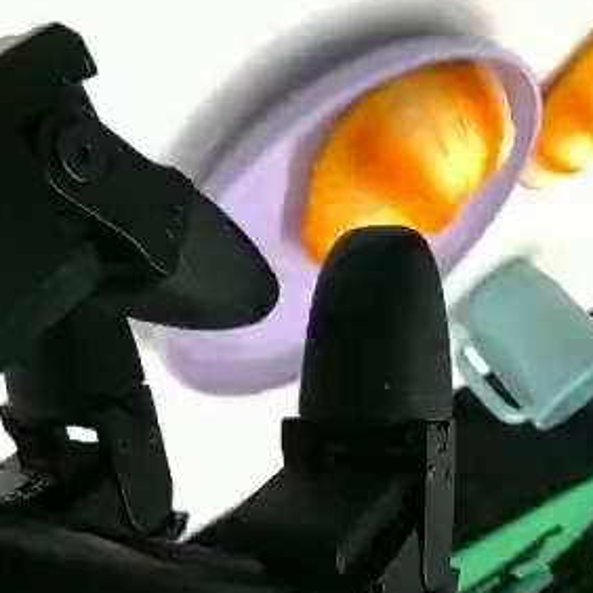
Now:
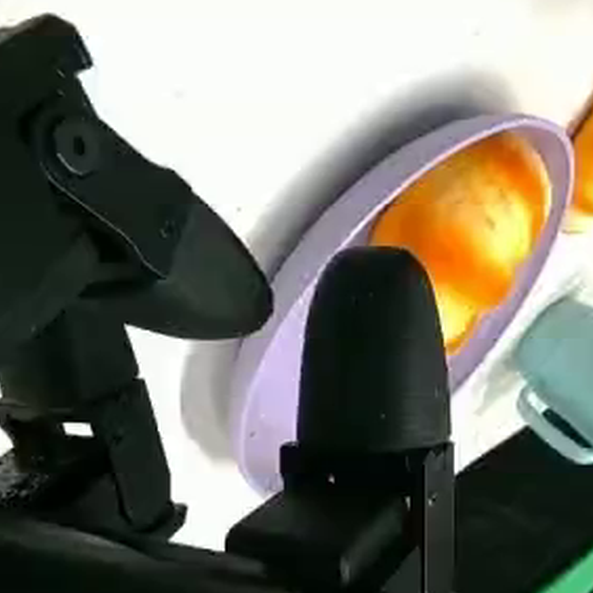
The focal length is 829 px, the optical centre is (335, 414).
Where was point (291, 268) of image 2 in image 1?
[236, 152]
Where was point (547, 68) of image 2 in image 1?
[530, 10]
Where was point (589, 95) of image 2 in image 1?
[568, 54]
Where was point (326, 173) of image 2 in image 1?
[288, 64]
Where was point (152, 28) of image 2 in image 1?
out of view
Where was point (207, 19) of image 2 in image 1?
out of view
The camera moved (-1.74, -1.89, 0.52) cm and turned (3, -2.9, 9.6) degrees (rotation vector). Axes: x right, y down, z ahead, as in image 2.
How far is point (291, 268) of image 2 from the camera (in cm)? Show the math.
Same point in image 1: (236, 152)
Lens distortion: small
Corrected for the turn = (236, 152) rotated by (-3, 2.9, -9.6) degrees = (241, 216)
Disparity in y = 216 - 268 = -52 px
Pixels from centre = 216 - 414 = -198 px
Depth = (focal length × move down - pixels from centre × move ahead) / disparity = (829 × (-1.89) - (-198) × 0.52) / (-52) = (-1566.81 - (-102.96)) / (-52) = -1463.85 / (-52) = 28.2 cm
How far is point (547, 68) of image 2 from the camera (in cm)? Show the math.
Same point in image 1: (530, 10)
Lens distortion: small
Corrected for the turn = (530, 10) rotated by (-3, 2.9, -9.6) degrees = (503, 29)
Disparity in x = 503 - 547 = -44 px
Pixels from centre = 503 - 335 = 168 px
Depth = (focal length × move right - pixels from centre × move ahead) / disparity = (829 × (-1.74) - 168 × 0.52) / (-44) = (-1442.46 - 87.36) / (-44) = -1529.82 / (-44) = 34.8 cm
